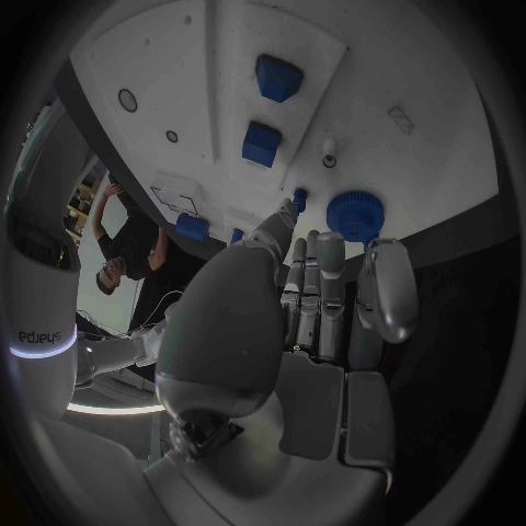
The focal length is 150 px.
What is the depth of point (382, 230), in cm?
14.1
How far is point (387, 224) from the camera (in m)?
0.13
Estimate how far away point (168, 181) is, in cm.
15.9
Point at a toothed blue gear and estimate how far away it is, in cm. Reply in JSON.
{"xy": [355, 215], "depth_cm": 11.9}
